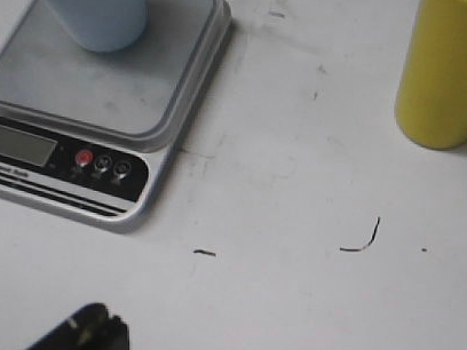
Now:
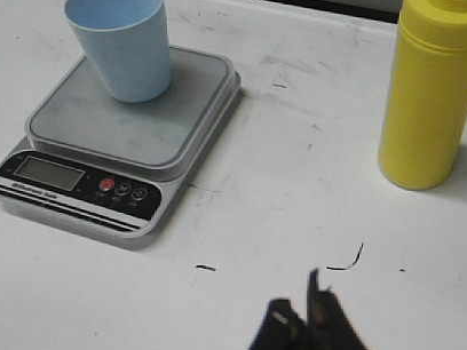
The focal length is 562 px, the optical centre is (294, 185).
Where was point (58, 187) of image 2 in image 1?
[29, 162]
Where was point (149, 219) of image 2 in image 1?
[136, 200]
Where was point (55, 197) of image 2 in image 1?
[26, 175]
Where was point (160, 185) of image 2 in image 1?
[146, 157]
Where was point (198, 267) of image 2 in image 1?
[196, 252]
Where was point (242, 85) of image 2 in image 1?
[232, 16]
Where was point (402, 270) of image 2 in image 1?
[424, 250]
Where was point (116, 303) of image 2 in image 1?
[107, 298]
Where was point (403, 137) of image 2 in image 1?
[428, 96]
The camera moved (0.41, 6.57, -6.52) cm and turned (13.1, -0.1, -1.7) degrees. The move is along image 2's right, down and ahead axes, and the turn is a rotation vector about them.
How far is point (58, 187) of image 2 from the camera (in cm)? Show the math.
Same point in image 1: (29, 162)
Lens distortion: small
Corrected for the turn = (29, 162) rotated by (-13.1, 0.1, 1.7) degrees = (25, 284)
Parallax in y = 284 - 187 = 97 px
Pixels from centre = 284 - 185 = 99 px
Depth = (focal length × move down - pixels from centre × move ahead) / parallax = (562 × 6.57 - 99 × (-6.52)) / 97 = (3692.34 - (-645.48)) / 97 = 4337.82 / 97 = 44.7 cm
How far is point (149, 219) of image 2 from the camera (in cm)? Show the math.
Same point in image 1: (136, 200)
Lens distortion: small
Corrected for the turn = (136, 200) rotated by (-13.1, 0.1, 1.7) degrees = (130, 327)
Parallax in y = 327 - 219 = 108 px
Pixels from centre = 327 - 185 = 142 px
Depth = (focal length × move down - pixels from centre × move ahead) / parallax = (562 × 6.57 - 142 × (-6.52)) / 108 = (3692.34 - (-925.84)) / 108 = 4618.18 / 108 = 42.8 cm
